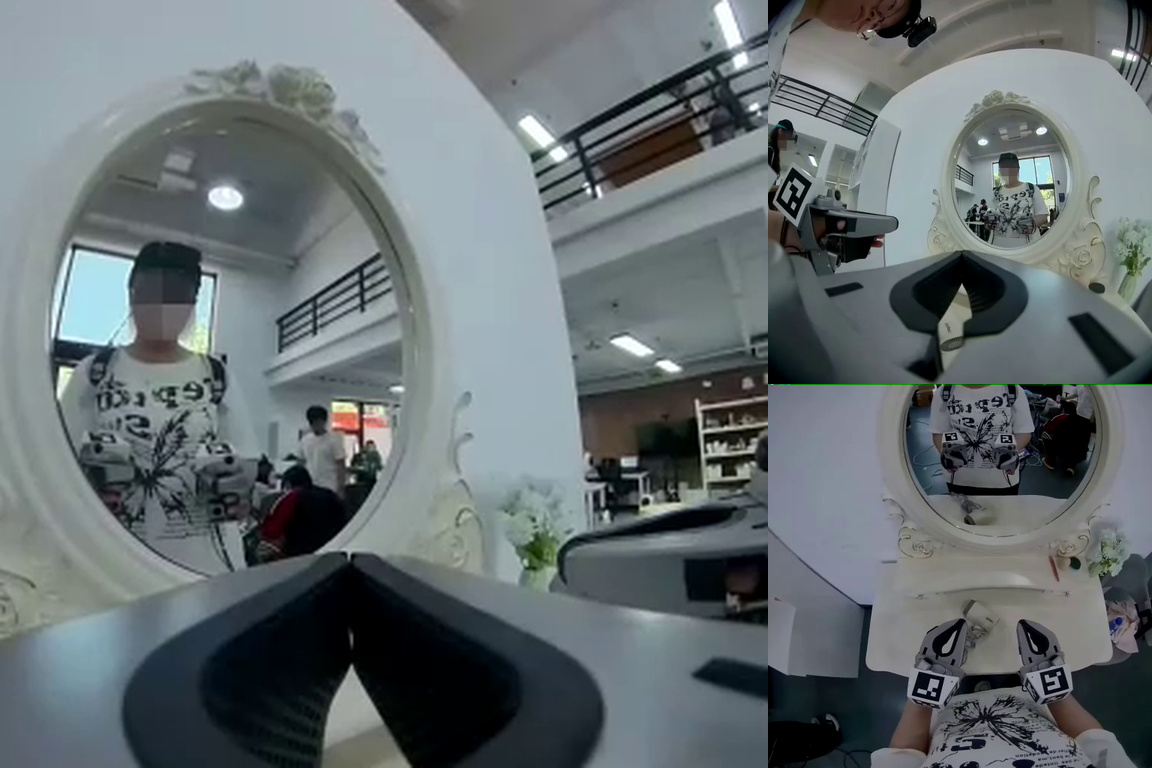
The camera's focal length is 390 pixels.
**Is the point at (34, 302) out past 100 mm from the camera?
[a] Yes
[b] No**
a

**How much further away from here is the point at (617, 52) than the point at (163, 524)?
[a] 4582 mm
[b] 2946 mm**
b

**How much greater is the camera distance to the point at (576, 92) than to the point at (280, 106)?
[a] 3444 mm
[b] 2374 mm**
a

